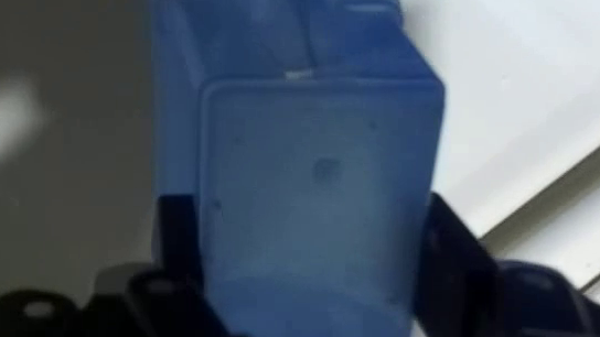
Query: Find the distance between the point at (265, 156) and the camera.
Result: Depth: 5.7 in.
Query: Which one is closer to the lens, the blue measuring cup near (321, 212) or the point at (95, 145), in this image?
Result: The blue measuring cup near (321, 212) is closer to the camera.
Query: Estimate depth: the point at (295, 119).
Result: Maybe 5.6 in.
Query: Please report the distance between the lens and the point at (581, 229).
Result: 14.9 in or so.
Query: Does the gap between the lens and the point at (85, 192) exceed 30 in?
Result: no
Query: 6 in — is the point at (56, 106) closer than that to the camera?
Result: no
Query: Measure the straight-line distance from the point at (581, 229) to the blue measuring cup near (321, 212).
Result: That's roughly 10.1 in.
